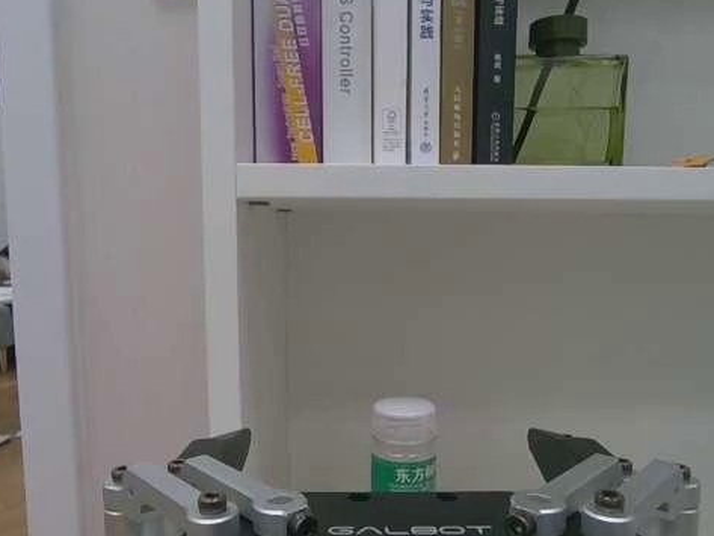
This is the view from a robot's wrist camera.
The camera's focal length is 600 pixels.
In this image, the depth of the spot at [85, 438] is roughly 58.4 centimeters.
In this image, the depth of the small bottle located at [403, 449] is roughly 34.7 centimeters.
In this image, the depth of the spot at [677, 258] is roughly 56.4 centimeters.
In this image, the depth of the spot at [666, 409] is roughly 57.2 centimeters.
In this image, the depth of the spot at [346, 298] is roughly 56.4 centimeters.
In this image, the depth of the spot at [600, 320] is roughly 56.7 centimeters.
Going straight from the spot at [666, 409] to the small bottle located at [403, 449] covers 35.8 centimeters.
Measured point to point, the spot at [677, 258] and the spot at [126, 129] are 53.5 centimeters apart.
